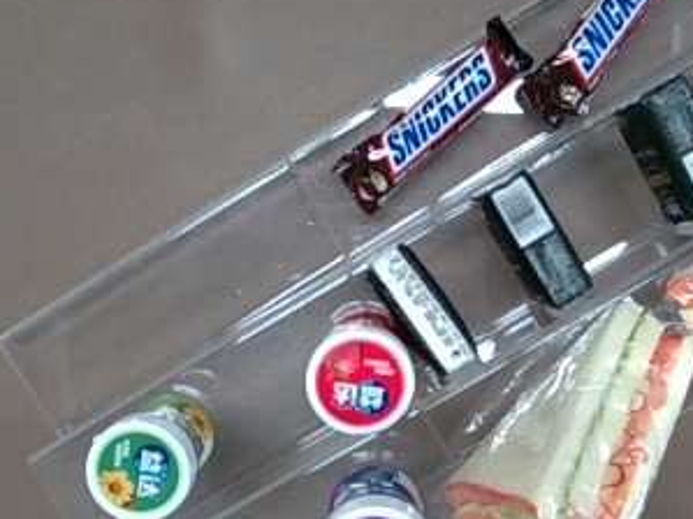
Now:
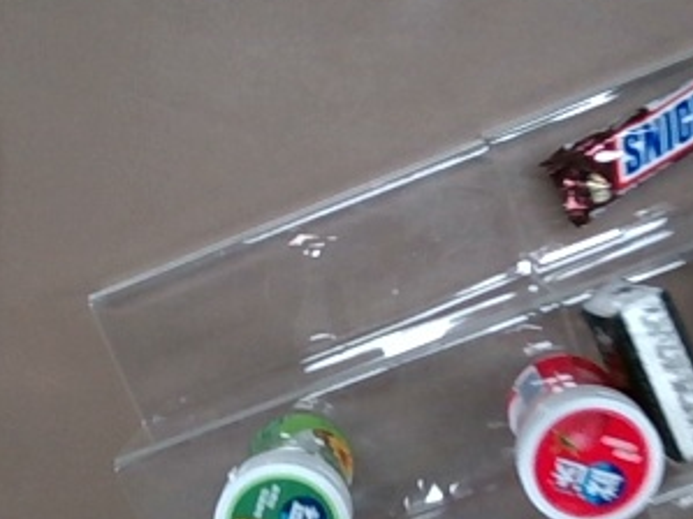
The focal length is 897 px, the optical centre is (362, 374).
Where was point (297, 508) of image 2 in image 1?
[146, 454]
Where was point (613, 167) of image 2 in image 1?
[385, 162]
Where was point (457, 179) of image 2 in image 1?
[272, 193]
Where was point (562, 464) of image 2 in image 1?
[338, 387]
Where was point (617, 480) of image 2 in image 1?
[381, 392]
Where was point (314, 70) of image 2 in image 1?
[148, 129]
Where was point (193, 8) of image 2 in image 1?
[45, 97]
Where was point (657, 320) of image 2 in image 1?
[400, 268]
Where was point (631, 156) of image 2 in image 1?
[396, 151]
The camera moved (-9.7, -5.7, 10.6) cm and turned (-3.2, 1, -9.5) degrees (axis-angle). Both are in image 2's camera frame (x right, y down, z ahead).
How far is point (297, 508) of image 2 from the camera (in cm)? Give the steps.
Same point in image 1: (146, 454)
Lens distortion: small
Without the rotation = (146, 454) rotated by (3.2, -1, 9.5) degrees = (124, 366)
Shift in x = 124 - 297 = -173 px
Pixels from centre = 124 - 362 = -238 px
Depth = (focal length * move right - pixels from centre * move ahead) / shift = (897 * (-9.7) - (-238) * 10.6) / (-173) = (-8700.9 - (-2522.8)) / (-173) = -6178.1 / (-173) = 35.7 cm
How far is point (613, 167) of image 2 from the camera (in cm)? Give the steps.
Same point in image 1: (385, 162)
Lens distortion: small
Without the rotation = (385, 162) rotated by (3.2, -1, 9.5) degrees = (409, 114)
Shift in x = 409 - 613 = -204 px
Pixels from centre = 409 - 362 = 47 px
Depth = (focal length * move right - pixels from centre * move ahead) / shift = (897 * (-9.7) - 47 * 10.6) / (-204) = (-8700.9 - 498.2) / (-204) = -9199.1 / (-204) = 45.1 cm
